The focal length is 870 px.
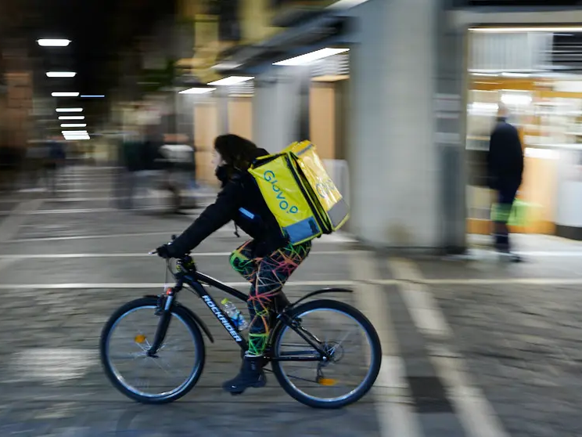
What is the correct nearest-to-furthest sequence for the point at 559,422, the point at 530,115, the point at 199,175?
the point at 559,422 < the point at 530,115 < the point at 199,175

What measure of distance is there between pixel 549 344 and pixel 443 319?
107cm

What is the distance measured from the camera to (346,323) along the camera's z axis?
509 centimetres

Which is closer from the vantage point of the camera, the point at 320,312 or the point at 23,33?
the point at 320,312

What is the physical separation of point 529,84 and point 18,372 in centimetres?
864

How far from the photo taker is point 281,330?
203 inches

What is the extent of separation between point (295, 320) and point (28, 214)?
13.6 metres

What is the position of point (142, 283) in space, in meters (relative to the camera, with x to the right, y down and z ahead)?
(-1.59, 0.69, 9.26)

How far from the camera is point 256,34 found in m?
18.2

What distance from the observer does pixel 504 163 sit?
1034 centimetres

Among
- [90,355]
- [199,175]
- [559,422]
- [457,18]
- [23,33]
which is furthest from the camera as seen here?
[23,33]

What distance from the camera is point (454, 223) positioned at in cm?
1097

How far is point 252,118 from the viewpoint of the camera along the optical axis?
18.6 meters

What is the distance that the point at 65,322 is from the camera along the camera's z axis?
748 centimetres

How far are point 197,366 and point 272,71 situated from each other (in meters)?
11.8

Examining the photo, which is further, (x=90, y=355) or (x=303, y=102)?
(x=303, y=102)

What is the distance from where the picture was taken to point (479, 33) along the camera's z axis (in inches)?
434

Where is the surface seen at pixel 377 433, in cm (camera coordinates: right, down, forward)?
(48, 119, 481)

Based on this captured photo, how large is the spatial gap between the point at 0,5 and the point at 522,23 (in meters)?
26.9

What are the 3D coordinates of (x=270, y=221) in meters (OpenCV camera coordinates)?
(-0.12, 0.02, 5.03)

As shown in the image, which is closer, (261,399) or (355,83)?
(261,399)

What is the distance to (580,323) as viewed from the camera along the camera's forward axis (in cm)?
738

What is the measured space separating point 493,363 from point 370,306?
6.46 feet
